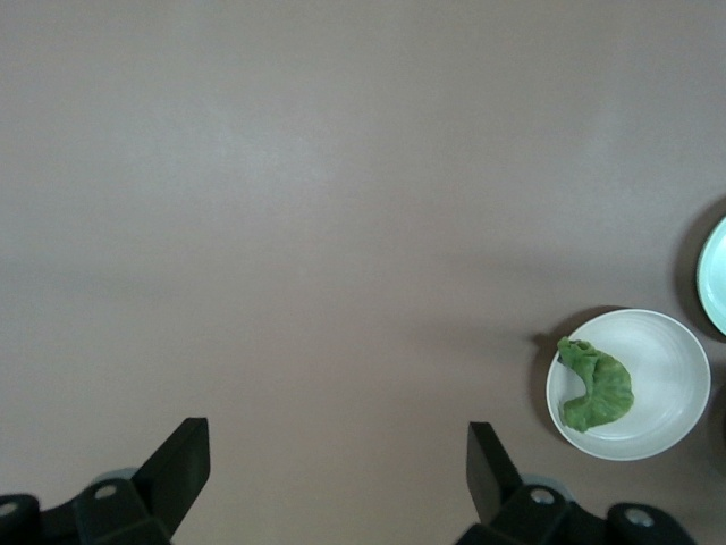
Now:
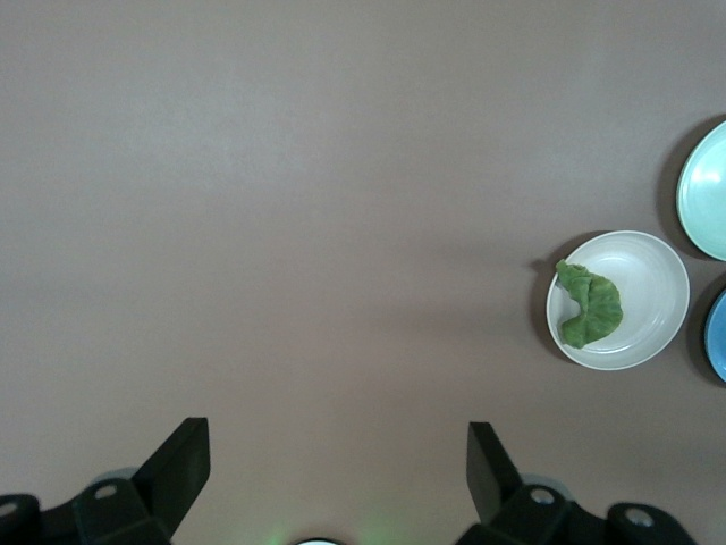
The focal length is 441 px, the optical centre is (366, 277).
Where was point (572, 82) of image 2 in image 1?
[582, 146]
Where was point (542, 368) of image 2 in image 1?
[541, 450]
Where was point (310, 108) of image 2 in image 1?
[302, 162]
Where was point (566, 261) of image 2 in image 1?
[570, 338]
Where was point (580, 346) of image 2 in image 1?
[583, 430]
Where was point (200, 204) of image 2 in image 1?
[185, 254]
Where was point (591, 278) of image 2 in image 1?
[598, 357]
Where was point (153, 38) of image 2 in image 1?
[150, 86]
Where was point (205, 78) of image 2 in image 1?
[199, 128]
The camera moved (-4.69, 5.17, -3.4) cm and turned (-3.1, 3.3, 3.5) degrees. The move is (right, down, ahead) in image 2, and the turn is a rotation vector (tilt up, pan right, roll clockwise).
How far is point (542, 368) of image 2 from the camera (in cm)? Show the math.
Match in image 1: (541, 450)
Lens distortion: small
Corrected for the turn = (541, 450) rotated by (3.1, -3.3, -3.5) degrees = (518, 410)
Disparity in y = 410 - 368 = 42 px
Pixels from centre = 410 - 277 = 133 px
Depth = (focal length * move down - pixels from centre * move ahead) / disparity = (441 * 5.17 - 133 * (-3.4)) / 42 = (2279.97 - (-452.2)) / 42 = 2732.17 / 42 = 65.1 cm
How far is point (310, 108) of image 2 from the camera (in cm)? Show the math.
Match in image 1: (302, 162)
Lens distortion: small
Corrected for the turn = (302, 162) rotated by (3.1, -3.3, -3.5) degrees = (267, 140)
Disparity in x = 267 - 310 = -43 px
Pixels from centre = 267 - 366 = -99 px
Depth = (focal length * move right - pixels from centre * move ahead) / disparity = (441 * (-4.69) - (-99) * (-3.4)) / (-43) = (-2068.29 - 336.6) / (-43) = -2404.89 / (-43) = 55.9 cm
